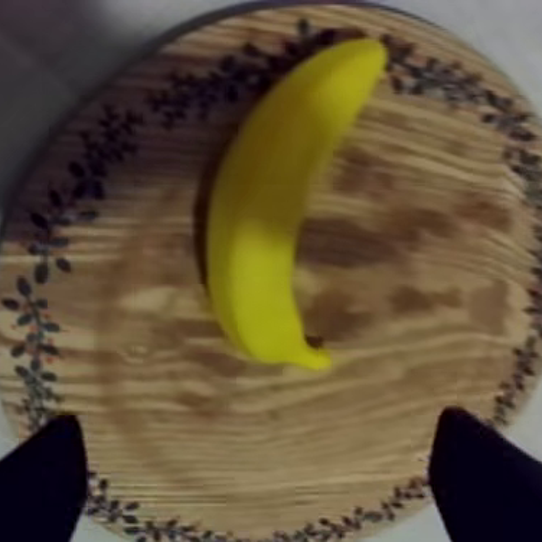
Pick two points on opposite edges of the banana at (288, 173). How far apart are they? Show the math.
Actual span ≈ 13.0 cm
Endpoints: (254, 359), (311, 56)
Span in the image = √((311 - 254)² + (359 - 56)²) = 308 px
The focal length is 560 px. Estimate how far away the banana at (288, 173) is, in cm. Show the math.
Distance = focal length × actual span / span in the image = 560 × 13.0 / 308 = 23.6 cm
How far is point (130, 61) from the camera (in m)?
0.204
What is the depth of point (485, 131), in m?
0.245
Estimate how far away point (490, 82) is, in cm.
23.5
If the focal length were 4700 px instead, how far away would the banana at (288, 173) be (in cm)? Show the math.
Distance = focal length × actual span / span in the image = 4700 × 13.0 / 308 = 198.4 cm
